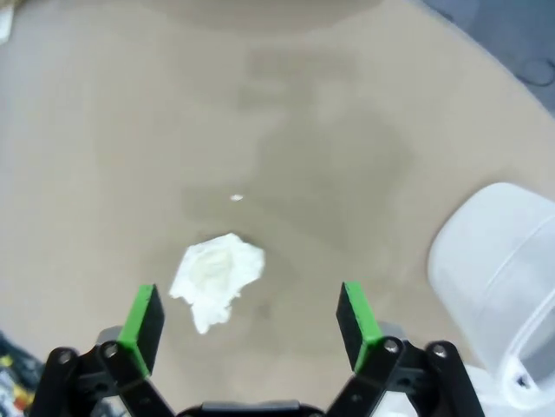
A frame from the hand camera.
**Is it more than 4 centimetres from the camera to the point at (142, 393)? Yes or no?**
yes

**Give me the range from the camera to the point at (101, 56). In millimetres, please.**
214 millimetres or so.

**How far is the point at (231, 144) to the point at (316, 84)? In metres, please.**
The distance is about 0.079 metres.

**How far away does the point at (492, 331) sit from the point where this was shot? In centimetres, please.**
Roughly 15.0 centimetres.

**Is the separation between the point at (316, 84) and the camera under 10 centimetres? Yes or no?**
no

